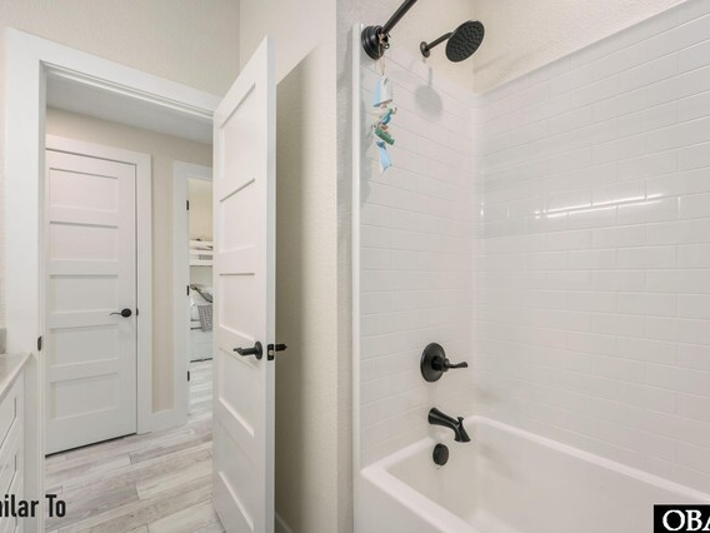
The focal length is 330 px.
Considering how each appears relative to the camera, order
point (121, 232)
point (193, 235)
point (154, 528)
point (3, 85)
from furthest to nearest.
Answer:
point (193, 235)
point (121, 232)
point (154, 528)
point (3, 85)

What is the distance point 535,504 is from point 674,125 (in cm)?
142

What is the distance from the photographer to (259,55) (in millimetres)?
1181

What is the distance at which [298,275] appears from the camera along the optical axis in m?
1.34

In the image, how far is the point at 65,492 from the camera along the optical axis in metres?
1.74

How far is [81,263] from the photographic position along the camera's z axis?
2227mm

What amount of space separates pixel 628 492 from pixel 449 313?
2.64 ft

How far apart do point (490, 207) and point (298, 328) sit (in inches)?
40.9

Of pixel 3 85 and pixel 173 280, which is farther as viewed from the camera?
pixel 173 280

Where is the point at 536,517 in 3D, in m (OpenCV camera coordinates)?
(0.69, 0.96, 1.27)

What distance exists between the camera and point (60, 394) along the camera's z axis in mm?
2159

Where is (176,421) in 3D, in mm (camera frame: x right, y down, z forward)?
(-1405, 1212, 2535)

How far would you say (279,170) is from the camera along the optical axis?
1.45 m

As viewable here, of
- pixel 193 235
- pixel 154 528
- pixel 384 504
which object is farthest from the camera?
pixel 193 235

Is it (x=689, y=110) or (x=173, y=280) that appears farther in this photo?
(x=173, y=280)

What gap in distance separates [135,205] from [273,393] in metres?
2.08

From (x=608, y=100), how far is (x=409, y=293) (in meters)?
1.00

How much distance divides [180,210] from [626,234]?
2764mm

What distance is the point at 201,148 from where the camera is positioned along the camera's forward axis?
269cm

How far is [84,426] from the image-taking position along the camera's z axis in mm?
2217

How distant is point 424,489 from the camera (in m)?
1.22

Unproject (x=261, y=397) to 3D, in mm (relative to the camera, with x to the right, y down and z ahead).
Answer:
(-327, 456, 1134)

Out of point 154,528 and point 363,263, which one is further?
point 154,528
